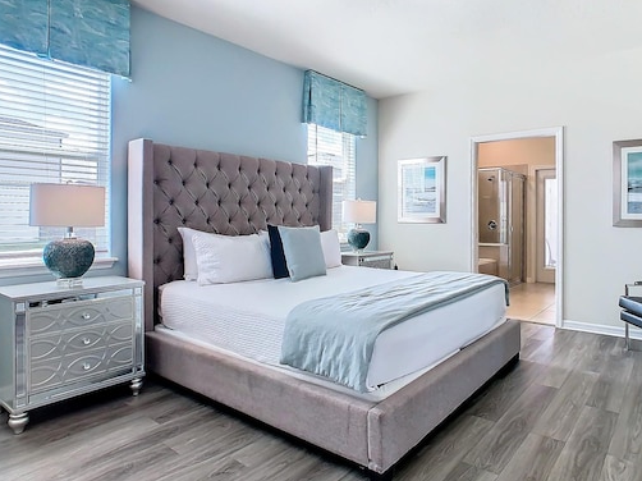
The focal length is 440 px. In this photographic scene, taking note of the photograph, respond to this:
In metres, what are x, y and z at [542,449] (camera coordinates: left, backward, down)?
(-1.10, -2.17, 1.03)

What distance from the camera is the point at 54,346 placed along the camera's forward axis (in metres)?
2.48

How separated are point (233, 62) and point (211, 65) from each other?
0.84ft

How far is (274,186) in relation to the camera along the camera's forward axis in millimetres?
4121

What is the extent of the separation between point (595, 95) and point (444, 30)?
5.91 feet

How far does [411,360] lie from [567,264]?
311cm

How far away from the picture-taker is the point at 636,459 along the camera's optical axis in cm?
207

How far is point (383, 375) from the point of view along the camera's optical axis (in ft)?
6.34

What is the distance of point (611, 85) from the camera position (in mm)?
4014

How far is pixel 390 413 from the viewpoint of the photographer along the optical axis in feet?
6.15

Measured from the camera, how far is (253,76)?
408cm

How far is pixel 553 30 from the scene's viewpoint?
3.47 meters

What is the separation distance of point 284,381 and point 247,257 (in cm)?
127

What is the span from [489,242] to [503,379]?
434 cm

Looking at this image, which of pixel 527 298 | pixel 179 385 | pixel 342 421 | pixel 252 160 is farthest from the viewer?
pixel 527 298

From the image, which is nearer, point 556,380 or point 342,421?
point 342,421

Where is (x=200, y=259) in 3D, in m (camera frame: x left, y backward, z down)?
(0.86, -3.15, 0.13)

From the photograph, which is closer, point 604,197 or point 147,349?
point 147,349

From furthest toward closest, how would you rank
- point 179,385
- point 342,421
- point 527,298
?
point 527,298, point 179,385, point 342,421

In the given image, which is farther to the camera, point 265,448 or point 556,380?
point 556,380

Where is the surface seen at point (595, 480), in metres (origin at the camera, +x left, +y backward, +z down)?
(-1.21, -1.92, 1.05)

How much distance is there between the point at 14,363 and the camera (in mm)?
2368

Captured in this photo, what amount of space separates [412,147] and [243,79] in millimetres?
2417
